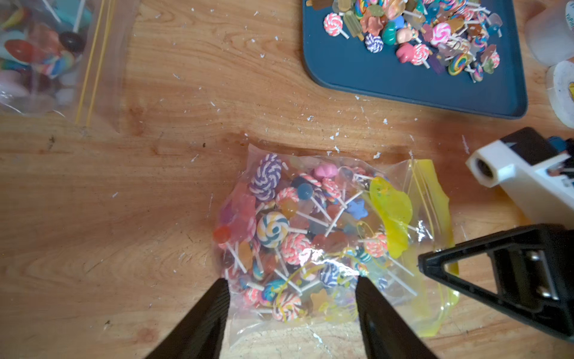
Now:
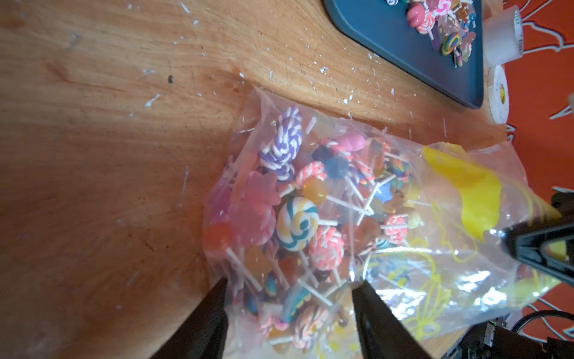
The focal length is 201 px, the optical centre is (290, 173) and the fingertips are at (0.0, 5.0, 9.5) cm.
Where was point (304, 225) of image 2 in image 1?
[275, 230]
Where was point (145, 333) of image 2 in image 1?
[187, 289]
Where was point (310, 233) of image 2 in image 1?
[280, 236]
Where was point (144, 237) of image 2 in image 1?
[188, 234]
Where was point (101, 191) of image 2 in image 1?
[169, 207]
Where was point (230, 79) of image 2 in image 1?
[238, 138]
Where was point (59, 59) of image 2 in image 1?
[155, 144]
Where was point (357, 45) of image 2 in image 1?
[342, 92]
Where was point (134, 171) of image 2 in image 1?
[184, 197]
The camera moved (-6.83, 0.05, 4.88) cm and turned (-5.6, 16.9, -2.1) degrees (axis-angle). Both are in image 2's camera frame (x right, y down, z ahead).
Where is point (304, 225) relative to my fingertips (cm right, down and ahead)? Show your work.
In image 1: (275, 230)
Lens distortion: small
With the camera's turn undone = (275, 230) rotated by (5.6, -16.9, 2.1) degrees = (211, 211)
Disparity in x = 211 − 304 = -93 px
Pixels from centre = 211 − 290 = -79 px
Depth = (focal length × move right − pixels from centre × move ahead) ÷ disparity = (201 × (-6.83) − (-79) × 4.88) ÷ (-93) = (-1372.83 − (-385.52)) ÷ (-93) = -987.31 ÷ (-93) = 10.6 cm
Right of the camera ≈ 0.8 cm
Down from the camera ≈ 2.6 cm
Offset = (right, down, depth) − fingertips = (0.8, 2.6, 10.6) − (0.0, 5.0, 9.5) = (0.8, -2.4, 1.1) cm
Between the fingers? no
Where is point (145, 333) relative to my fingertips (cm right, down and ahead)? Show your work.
In image 1: (187, 289)
Lens distortion: small
With the camera's turn undone = (187, 289) rotated by (5.6, -16.9, 2.1) degrees = (100, 281)
Disparity in y = 281 − 333 = -52 px
Pixels from centre = 281 − 173 = 108 px
Depth = (focal length × move down − pixels from centre × move ahead) ÷ disparity = (201 × 0.05 − 108 × 4.88) ÷ (-52) = (10.05 − 527.04) ÷ (-52) = -516.99 ÷ (-52) = 9.9 cm
Right of the camera ≈ -7.2 cm
Down from the camera ≈ 7.4 cm
Offset = (right, down, depth) − fingertips = (-7.2, 7.4, 9.9) − (0.0, 5.0, 9.5) = (-7.2, 2.4, 0.4) cm
Between the fingers? no
